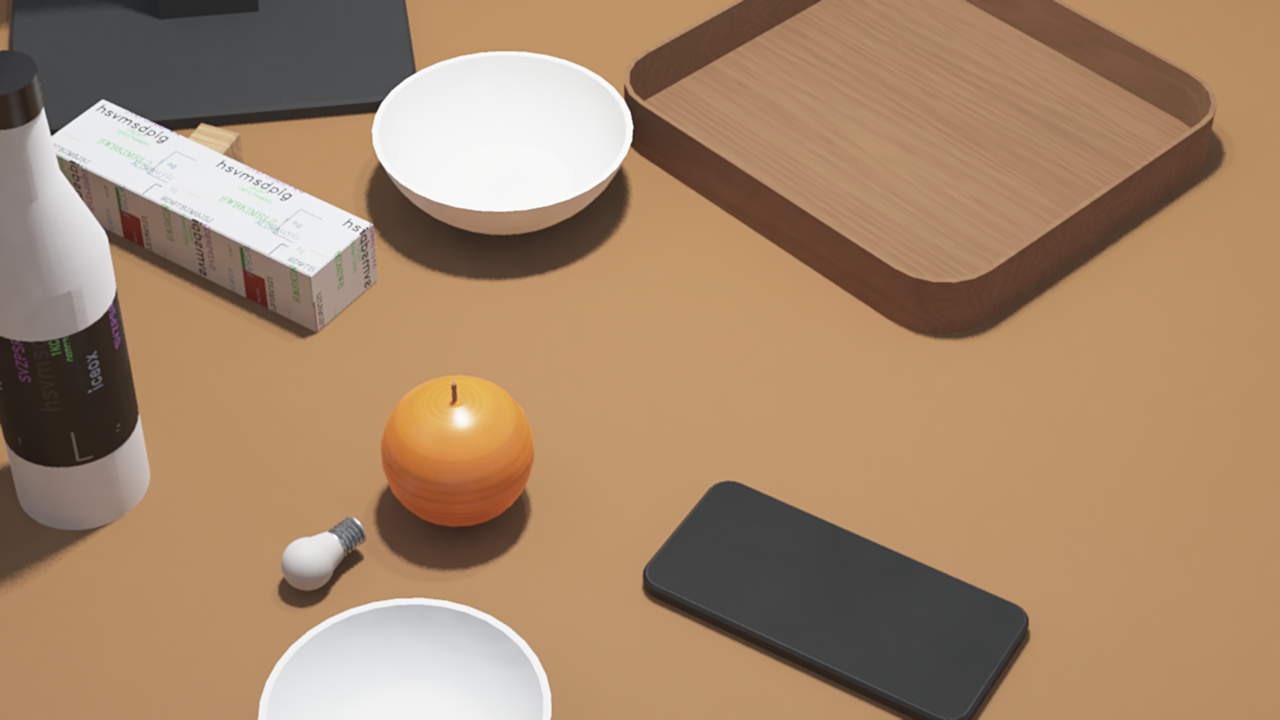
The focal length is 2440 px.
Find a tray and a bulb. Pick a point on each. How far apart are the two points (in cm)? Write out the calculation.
Tray: at (920, 139), depth ≈ 130.6 cm
Bulb: at (320, 554), depth ≈ 106.0 cm
Offset in the image plane ≈ 35.2 cm
Depth offset = 130.6 − 106.0 = 24.6 cm
Total distance = √(offset in the image plane² + depth offset²) = √(35.2² + 24.6²) = 42.9 cm
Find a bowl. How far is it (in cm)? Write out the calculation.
Position in the image: (502, 140)
Edges: (373, 143), (629, 143)
Size in the image = 629 − 373 = 256 px
Real size ≈ 13.0 cm
Distance = focal length × real size ÷ size in the image = 2440 × 13.0 ÷ 256 = 123.9 cm
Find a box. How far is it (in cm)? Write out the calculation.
Position in the image: (217, 215)
Edges: (186, 267), (236, 161)
Size in the image = √((236 − 186)² + (267 − 161)²) = 117 px
Real size ≈ 5.9 cm
Distance = focal length × real size ÷ size in the image = 2440 × 5.9 ÷ 117 = 123.0 cm
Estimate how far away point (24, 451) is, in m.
1.07
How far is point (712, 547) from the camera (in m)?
1.08
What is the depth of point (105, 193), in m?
1.23
